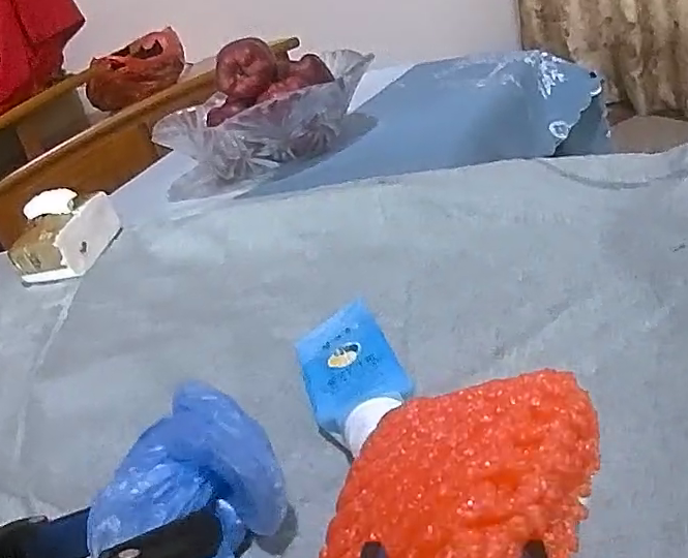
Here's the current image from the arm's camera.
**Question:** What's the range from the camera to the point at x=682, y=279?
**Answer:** 272 millimeters, roughly.

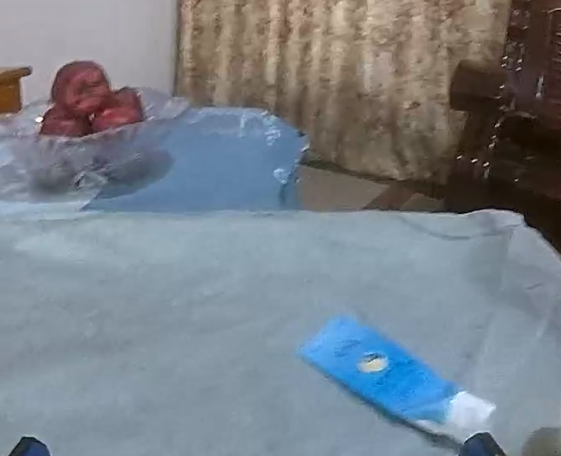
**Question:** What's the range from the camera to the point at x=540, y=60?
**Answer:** 1586 millimeters, roughly.

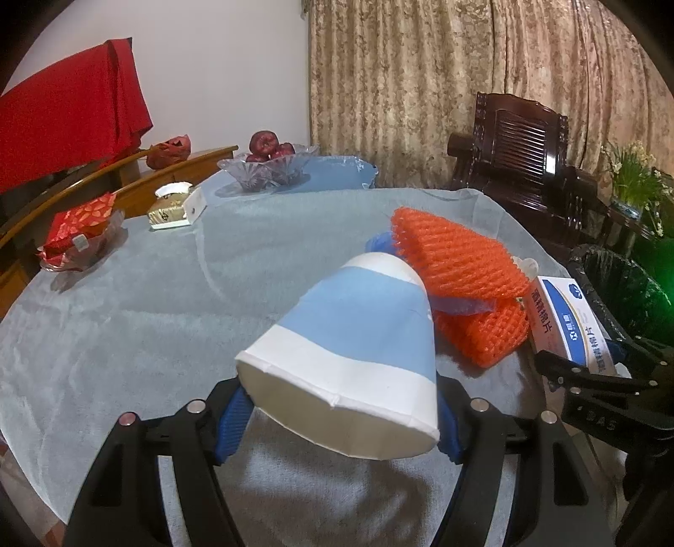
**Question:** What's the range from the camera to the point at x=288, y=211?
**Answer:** 445 millimeters, roughly.

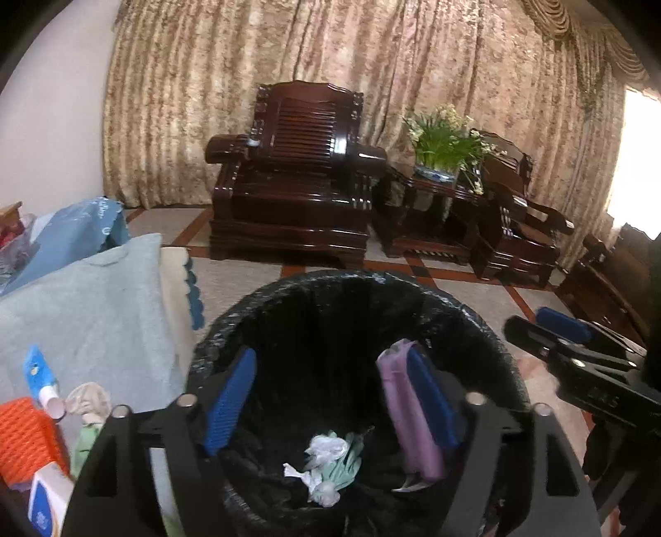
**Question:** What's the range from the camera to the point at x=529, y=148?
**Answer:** 1550 millimeters, roughly.

